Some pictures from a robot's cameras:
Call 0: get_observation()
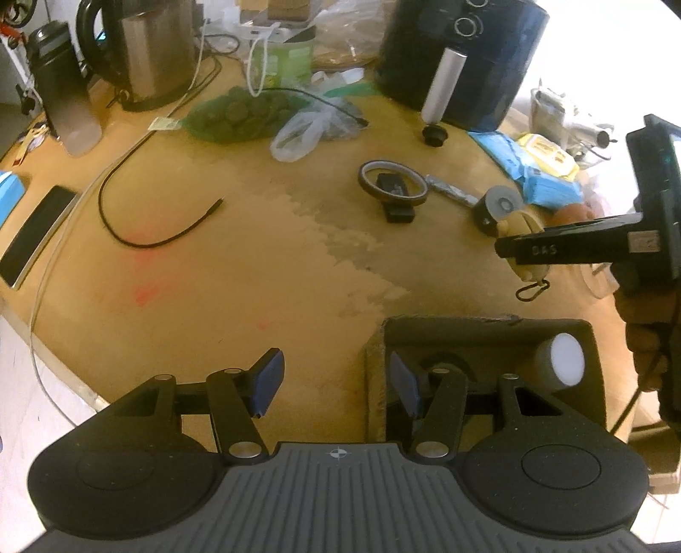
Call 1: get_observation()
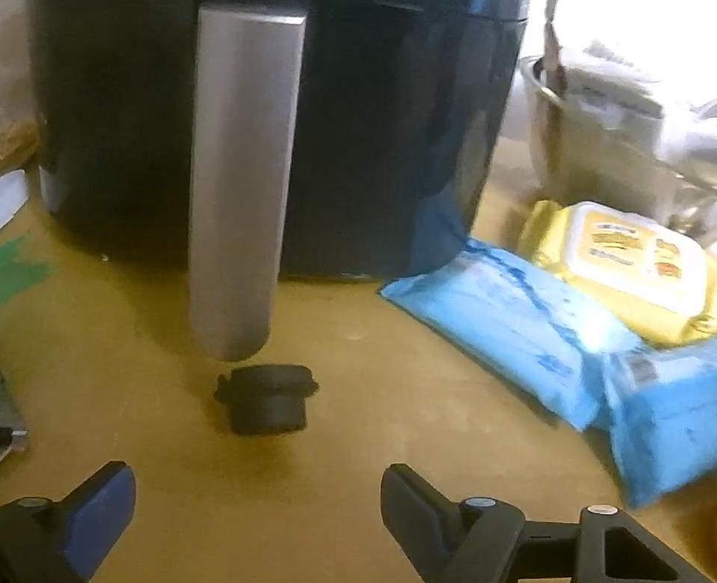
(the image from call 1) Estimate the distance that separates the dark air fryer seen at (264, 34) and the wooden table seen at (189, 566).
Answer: Looks like 0.174 m.
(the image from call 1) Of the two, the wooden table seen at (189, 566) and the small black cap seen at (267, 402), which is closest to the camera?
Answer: The closer one is the wooden table.
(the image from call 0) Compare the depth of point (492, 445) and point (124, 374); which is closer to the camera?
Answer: point (492, 445)
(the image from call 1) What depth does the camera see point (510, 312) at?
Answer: 0.281 m.
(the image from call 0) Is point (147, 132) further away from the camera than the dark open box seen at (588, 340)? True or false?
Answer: True
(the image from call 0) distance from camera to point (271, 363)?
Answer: About 0.121 m from the camera.
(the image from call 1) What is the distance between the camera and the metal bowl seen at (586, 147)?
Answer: Roughly 0.334 m.
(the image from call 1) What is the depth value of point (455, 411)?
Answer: Its depth is about 0.247 m.
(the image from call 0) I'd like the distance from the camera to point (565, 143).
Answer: It's about 0.435 m away.
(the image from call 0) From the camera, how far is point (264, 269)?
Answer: I'd estimate 0.304 m.
